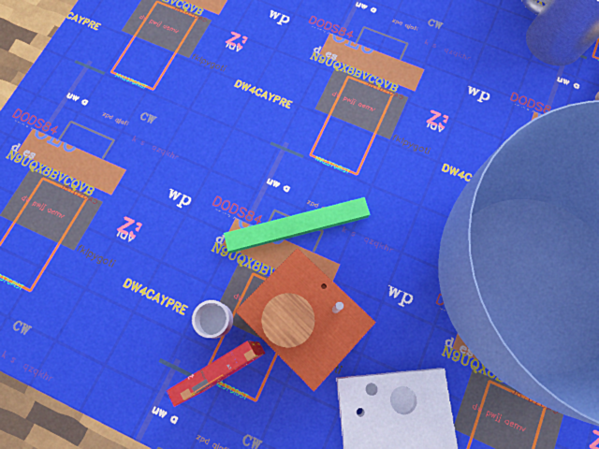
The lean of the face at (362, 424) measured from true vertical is 90°.
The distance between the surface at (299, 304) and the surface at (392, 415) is 15.1 cm.
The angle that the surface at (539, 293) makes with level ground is 0°.
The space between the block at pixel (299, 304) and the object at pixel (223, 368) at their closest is 0.6 cm.
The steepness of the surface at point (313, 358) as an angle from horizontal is 0°.
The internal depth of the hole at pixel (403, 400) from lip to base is 0.9 cm.
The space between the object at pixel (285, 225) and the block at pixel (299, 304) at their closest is 2.2 cm.
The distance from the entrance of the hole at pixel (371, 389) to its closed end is 1.1 cm.
